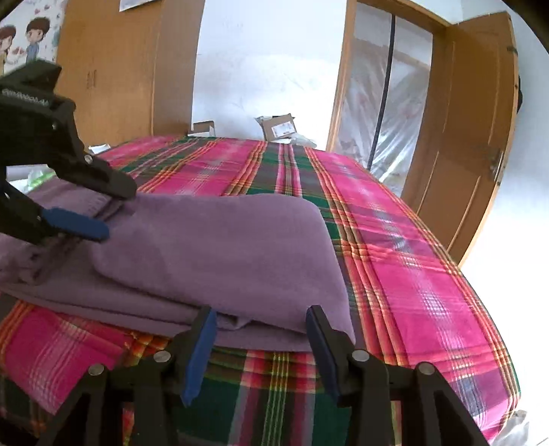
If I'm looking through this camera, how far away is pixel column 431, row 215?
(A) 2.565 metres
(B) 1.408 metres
B
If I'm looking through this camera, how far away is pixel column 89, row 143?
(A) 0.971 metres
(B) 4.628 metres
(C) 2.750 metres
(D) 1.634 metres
A
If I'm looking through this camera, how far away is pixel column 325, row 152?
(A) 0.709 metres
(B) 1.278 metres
A
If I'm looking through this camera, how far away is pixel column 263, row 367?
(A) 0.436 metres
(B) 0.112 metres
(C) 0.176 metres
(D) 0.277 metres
B
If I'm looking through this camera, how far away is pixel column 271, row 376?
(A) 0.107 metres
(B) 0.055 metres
A
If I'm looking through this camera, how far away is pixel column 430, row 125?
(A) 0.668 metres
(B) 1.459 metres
B
